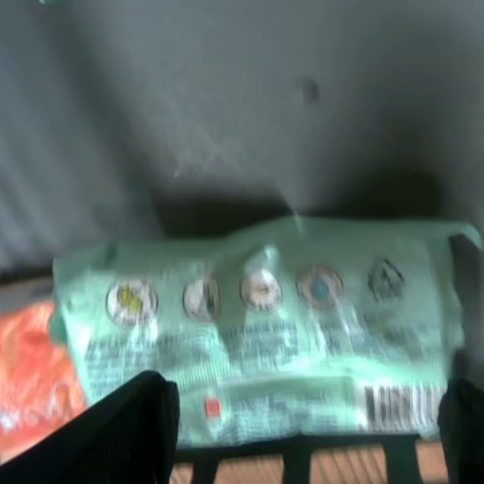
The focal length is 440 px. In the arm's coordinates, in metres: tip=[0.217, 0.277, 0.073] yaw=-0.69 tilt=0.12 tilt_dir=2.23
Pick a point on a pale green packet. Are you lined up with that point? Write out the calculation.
Pale green packet: pixel (295, 315)
Where the gripper would land: (312, 328)
Error right in the image ~ -0.005 m
Error up in the image ~ 0.004 m
Image right, in the arm's axes = (cos(yaw), sin(yaw)) = (cos(-0.69), sin(-0.69)) = (0.771, -0.637)
Image up, in the arm's axes = (-sin(yaw), cos(yaw)) = (0.637, 0.771)
Move = error right * image right + error up * image up = -0.005 * (0.771, -0.637) + 0.004 * (0.637, 0.771) = (-0.001, 0.006) m
Goal = tip + move = (0.217, 0.277) + (-0.001, 0.006) = (0.216, 0.283) m
Distance to move = sqrt((-0.001)**2 + 0.006**2) = 0.006 m
Lined up (within 0.02 m)? 0.006 < 0.02, so yes
